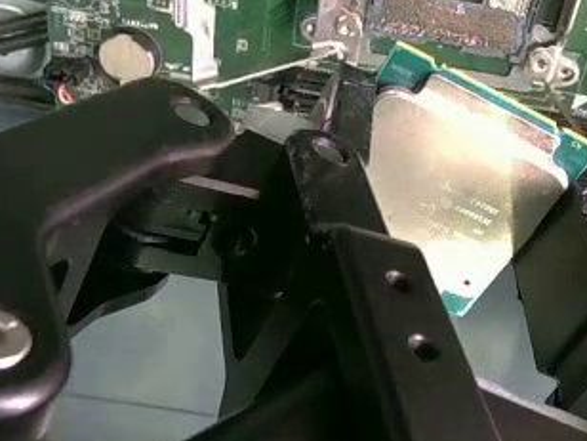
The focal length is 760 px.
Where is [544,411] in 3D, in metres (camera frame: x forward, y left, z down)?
(0.086, -0.030, 0.023)

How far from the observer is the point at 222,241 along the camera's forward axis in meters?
0.11

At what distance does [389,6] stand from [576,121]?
0.09 meters

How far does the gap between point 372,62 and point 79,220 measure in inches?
7.98

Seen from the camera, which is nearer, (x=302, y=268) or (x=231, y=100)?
(x=302, y=268)

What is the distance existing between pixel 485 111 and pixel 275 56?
0.16 meters

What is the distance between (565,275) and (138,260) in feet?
0.24

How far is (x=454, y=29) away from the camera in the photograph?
0.26 metres

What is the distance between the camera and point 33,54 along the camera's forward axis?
0.32m

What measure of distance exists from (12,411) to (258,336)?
0.04m

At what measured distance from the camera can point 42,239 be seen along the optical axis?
8.1cm

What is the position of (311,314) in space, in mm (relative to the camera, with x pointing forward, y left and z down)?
(91, -2, 11)

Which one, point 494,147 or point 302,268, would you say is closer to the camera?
point 302,268

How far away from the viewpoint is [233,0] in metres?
0.27

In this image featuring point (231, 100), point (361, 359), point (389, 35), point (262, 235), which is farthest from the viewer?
point (231, 100)

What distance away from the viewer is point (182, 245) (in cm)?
11.3

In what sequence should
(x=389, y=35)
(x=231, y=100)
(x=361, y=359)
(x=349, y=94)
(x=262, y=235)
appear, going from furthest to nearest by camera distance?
1. (x=231, y=100)
2. (x=389, y=35)
3. (x=349, y=94)
4. (x=262, y=235)
5. (x=361, y=359)

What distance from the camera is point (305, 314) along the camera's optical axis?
92mm

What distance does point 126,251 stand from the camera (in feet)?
0.36

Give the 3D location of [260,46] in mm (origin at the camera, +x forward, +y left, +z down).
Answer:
(280, 12, -64)

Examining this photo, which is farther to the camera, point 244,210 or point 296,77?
point 296,77

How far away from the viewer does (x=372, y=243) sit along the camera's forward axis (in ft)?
0.30

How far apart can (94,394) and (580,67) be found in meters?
0.20
